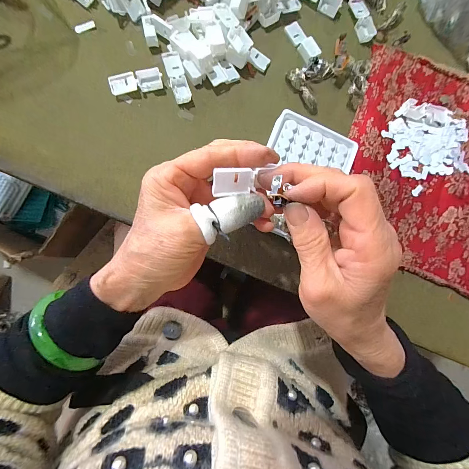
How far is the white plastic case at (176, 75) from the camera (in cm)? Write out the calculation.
Endpoints: (169, 51), (185, 104)
True size: about 6.3 cm
Size in the image = sqrt((185 - 169)^2 + (104 - 51)^2) = 55 px
Focal length: about 260 px
Distance = focal length * true size / size in the image = 260 * 6.3 / 55 = 29.8 cm
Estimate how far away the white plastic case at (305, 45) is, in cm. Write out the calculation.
Endpoints: (291, 23), (314, 58)
True size: about 5.2 cm
Size in the image = sqrt((314 - 291)^2 + (58 - 23)^2) = 42 px
Distance = focal length * true size / size in the image = 260 * 5.2 / 42 = 32.2 cm
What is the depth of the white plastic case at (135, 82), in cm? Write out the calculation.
Endpoints: (109, 87), (162, 78)
True size: about 5.9 cm
Size in the image = sqrt((162 - 109)^2 + (87 - 78)^2) = 54 px
Distance = focal length * true size / size in the image = 260 * 5.9 / 54 = 28.4 cm
